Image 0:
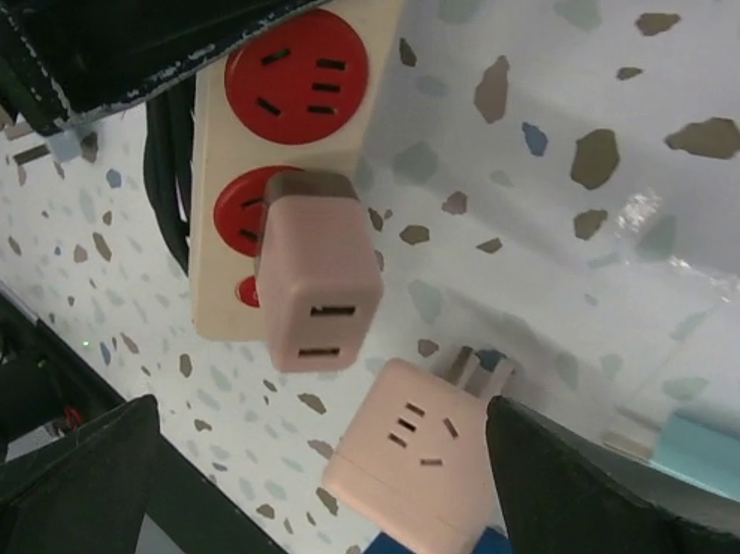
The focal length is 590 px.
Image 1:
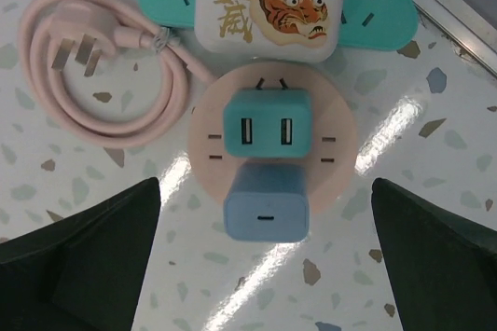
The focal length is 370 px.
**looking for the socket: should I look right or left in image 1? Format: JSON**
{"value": "right"}

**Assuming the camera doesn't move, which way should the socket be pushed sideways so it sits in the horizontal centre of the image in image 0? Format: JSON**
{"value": "right"}

